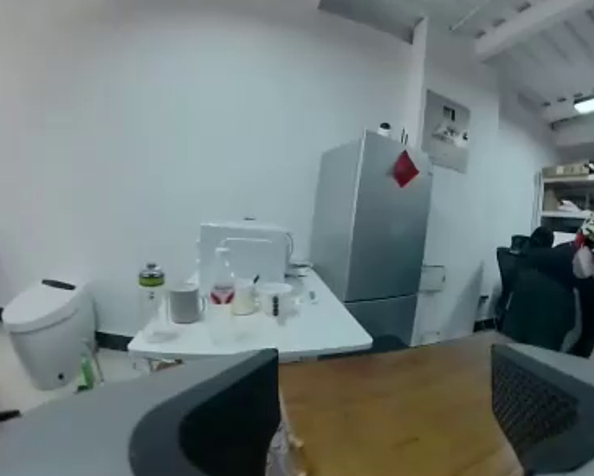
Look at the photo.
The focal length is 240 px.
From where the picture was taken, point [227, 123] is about 1.6 metres away.
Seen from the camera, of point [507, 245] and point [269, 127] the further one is point [507, 245].
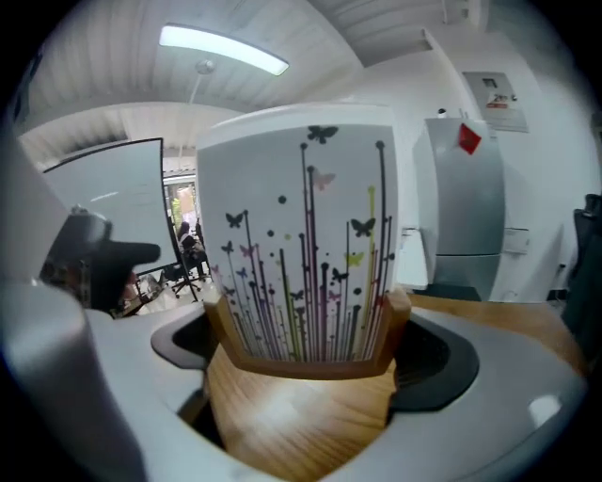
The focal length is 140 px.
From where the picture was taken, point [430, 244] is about 0.8 metres away.
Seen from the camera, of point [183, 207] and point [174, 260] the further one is point [183, 207].
